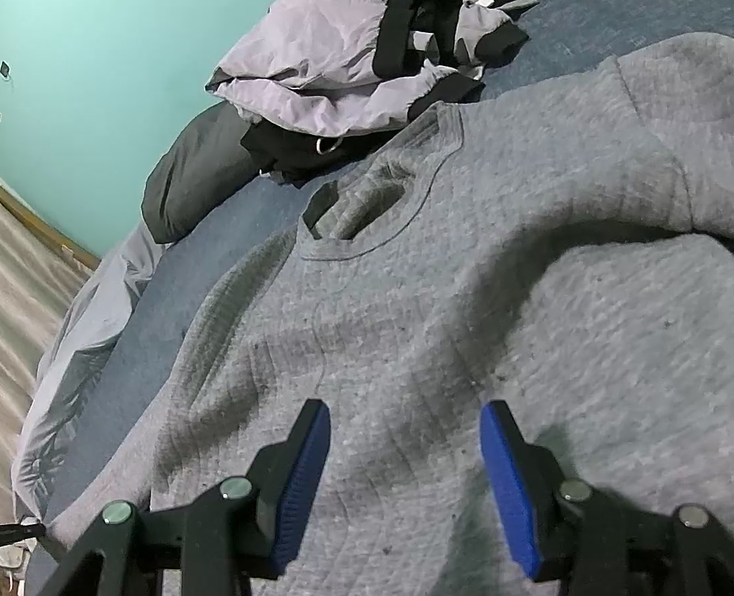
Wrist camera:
> Work out whether the point at (178, 86) or the point at (409, 62) is the more distant one.
1: the point at (178, 86) 2: the point at (409, 62)
1
> Quick one: the point at (119, 351) or the point at (627, 347), which is farther out from the camera?
1: the point at (119, 351) 2: the point at (627, 347)
1
> The point at (119, 351) is how far from the point at (291, 504)?
1: 109 cm 2: 183 cm
1
> depth of the point at (489, 364)
1: 5 cm 2: 9 cm 3: 16 cm 4: 31 cm
3
> Say which is nearer to the lens: the point at (291, 504) or the point at (84, 349).
1: the point at (291, 504) 2: the point at (84, 349)
1
